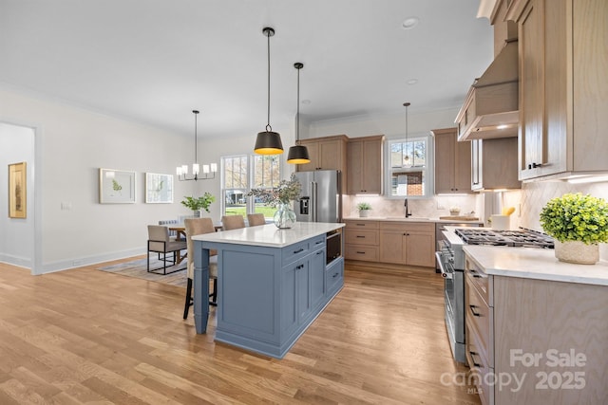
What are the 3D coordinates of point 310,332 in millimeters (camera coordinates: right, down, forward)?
(58, 1214, 2422)

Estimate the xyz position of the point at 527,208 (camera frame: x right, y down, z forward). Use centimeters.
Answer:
(217, 6, 252)

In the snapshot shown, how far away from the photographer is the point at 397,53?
10.4 feet

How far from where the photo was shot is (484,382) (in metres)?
1.38

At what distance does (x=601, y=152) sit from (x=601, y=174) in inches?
4.9

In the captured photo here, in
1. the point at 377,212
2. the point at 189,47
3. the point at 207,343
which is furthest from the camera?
the point at 377,212

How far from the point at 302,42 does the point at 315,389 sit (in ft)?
10.7

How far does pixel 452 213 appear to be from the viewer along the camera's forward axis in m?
4.59

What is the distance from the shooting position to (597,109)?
1148 mm

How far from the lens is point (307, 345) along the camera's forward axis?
2205 mm

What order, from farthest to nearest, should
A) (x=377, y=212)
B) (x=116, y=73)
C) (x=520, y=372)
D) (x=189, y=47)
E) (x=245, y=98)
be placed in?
(x=377, y=212) > (x=245, y=98) > (x=116, y=73) > (x=189, y=47) > (x=520, y=372)

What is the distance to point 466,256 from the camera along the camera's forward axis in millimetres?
1772

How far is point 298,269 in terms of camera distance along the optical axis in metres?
2.32

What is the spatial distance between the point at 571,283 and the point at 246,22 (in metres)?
3.13

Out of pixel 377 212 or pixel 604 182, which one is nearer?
pixel 604 182

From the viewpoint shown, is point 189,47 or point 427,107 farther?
point 427,107

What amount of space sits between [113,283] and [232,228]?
224 centimetres

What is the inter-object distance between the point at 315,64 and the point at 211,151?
4673 millimetres

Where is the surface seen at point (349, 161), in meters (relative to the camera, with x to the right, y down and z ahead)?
(0.92, -0.83, 5.31)

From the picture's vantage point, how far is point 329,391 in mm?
1680

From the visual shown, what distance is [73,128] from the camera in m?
4.75

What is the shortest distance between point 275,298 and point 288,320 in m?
0.29

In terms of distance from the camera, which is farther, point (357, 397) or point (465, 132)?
point (465, 132)
